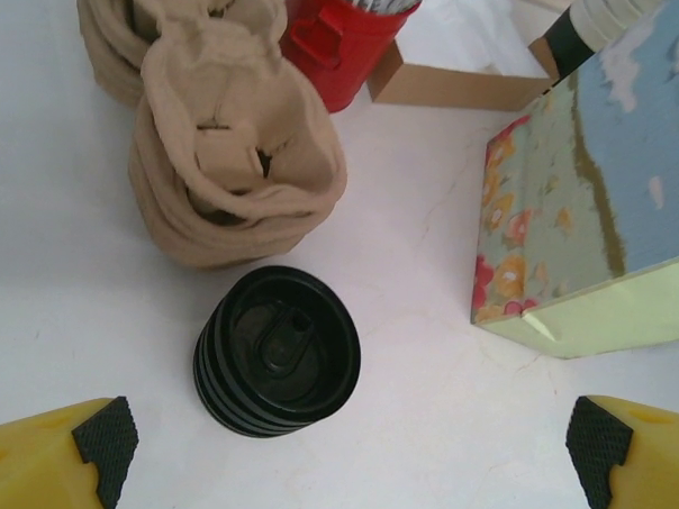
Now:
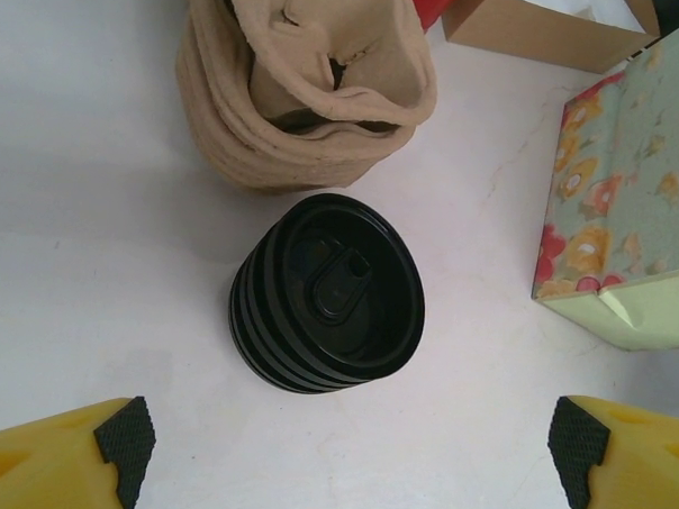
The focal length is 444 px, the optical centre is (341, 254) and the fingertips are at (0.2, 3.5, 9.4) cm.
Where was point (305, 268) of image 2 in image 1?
[252, 331]
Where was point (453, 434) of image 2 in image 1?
[408, 456]
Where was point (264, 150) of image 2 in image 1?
[205, 242]
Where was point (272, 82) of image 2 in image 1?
[200, 198]
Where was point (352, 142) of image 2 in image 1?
[279, 224]
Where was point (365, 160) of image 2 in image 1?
[295, 235]
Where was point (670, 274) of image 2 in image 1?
[571, 296]
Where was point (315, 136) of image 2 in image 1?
[247, 224]
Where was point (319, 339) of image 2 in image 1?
[266, 394]
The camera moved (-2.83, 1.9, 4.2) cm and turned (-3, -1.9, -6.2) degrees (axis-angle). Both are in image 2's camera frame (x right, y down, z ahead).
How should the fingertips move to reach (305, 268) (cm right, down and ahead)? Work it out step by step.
In image 1: (252, 331)
Lens distortion: small
With the camera's turn undone = (252, 331) rotated by (3, 1.9, 6.2) degrees = (261, 298)
Disparity in x = 261 − 305 = -44 px
Pixels from centre = 261 − 341 = -80 px
Depth = (focal length × move right − pixels from centre × move ahead) / disparity = (444 × (-2.83) − (-80) × 4.2) / (-44) = (-1256.52 − (-336)) / (-44) = -920.52 / (-44) = 20.9 cm
Right of the camera = (x − centre x) × depth / focal length = (305 − 341) × 20.9 / 444 = -1.7 cm
Down from the camera = (y − centre y) × depth / focal length = (268 − 254) × 20.9 / 444 = 0.7 cm
Offset = (right, down, depth) − fingertips = (-1.7, 0.7, 20.9) − (0.2, 3.5, 9.4) = (-1.9, -2.8, 11.5) cm
Between the fingers? no
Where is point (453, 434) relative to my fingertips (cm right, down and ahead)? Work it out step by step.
In image 1: (408, 456)
Lens distortion: small
With the camera's turn undone = (408, 456) rotated by (3, 1.9, 6.2) degrees = (401, 436)
Disparity in x = 401 − 453 = -52 px
Pixels from centre = 401 − 341 = 60 px
Depth = (focal length × move right − pixels from centre × move ahead) / disparity = (444 × (-2.83) − 60 × 4.2) / (-52) = (-1256.52 − 252) / (-52) = -1508.52 / (-52) = 29.0 cm
Right of the camera ≈ 7.4 cm
Down from the camera ≈ 11.9 cm
Offset = (right, down, depth) − fingertips = (7.4, 11.9, 29.0) − (0.2, 3.5, 9.4) = (7.2, 8.4, 19.6) cm
Between the fingers? no
